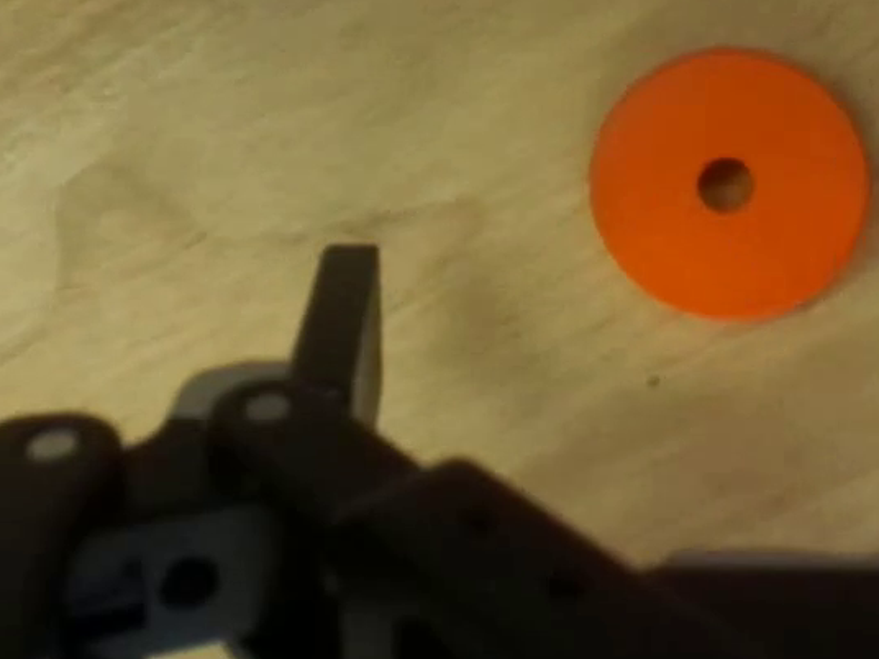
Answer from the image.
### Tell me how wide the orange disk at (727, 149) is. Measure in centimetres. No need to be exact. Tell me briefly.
About 4 cm, judging by the image.

